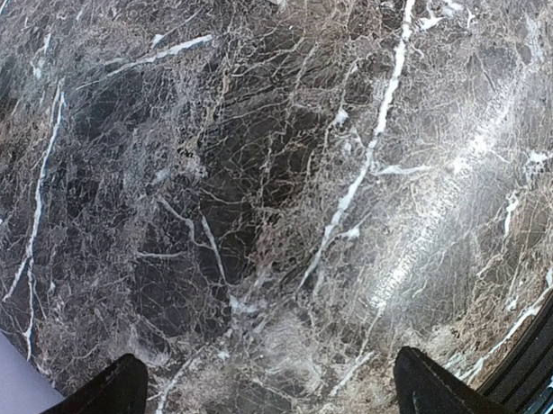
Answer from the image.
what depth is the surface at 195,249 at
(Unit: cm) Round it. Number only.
20
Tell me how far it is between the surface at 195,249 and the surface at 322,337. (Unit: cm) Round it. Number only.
10
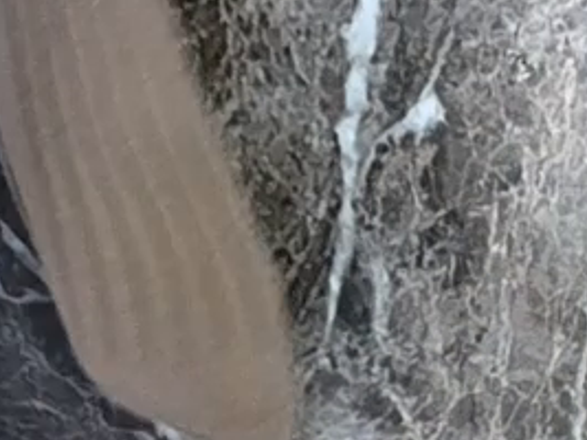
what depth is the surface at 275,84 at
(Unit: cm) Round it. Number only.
15
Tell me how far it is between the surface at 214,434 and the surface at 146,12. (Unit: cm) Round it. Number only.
9
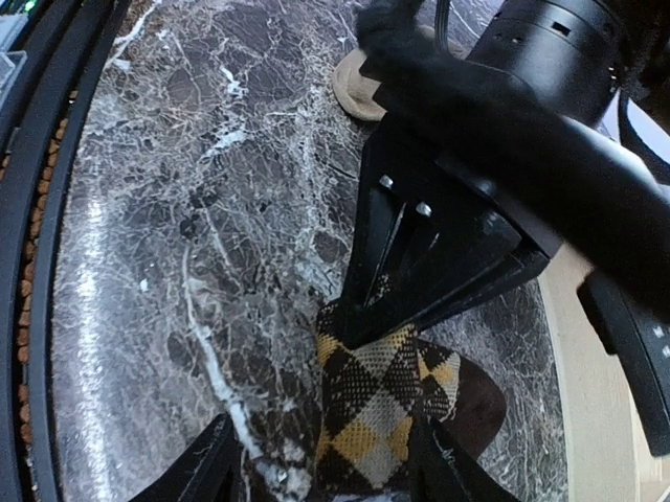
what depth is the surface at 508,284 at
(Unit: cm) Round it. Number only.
12
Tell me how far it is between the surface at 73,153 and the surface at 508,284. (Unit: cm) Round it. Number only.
20
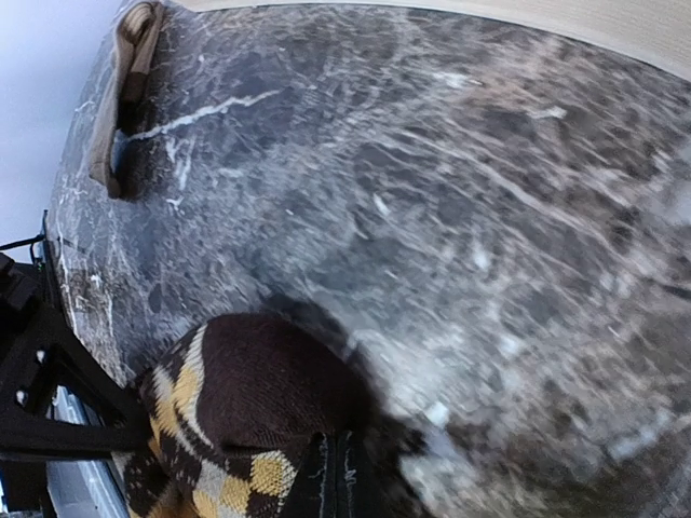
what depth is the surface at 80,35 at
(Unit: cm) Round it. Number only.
43
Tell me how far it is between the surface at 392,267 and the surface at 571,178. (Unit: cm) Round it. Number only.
5
